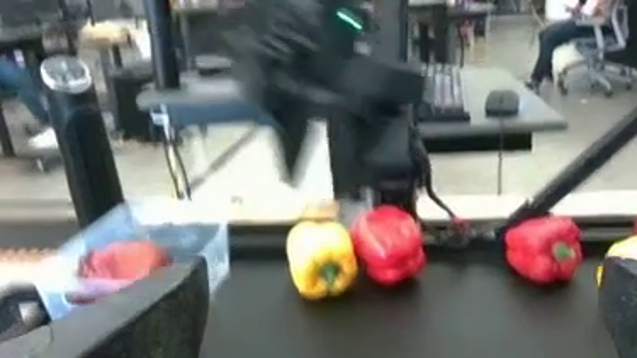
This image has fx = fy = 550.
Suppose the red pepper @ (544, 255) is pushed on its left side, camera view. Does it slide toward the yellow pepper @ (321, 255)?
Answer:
no
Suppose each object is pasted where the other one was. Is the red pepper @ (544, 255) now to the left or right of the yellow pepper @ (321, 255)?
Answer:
left
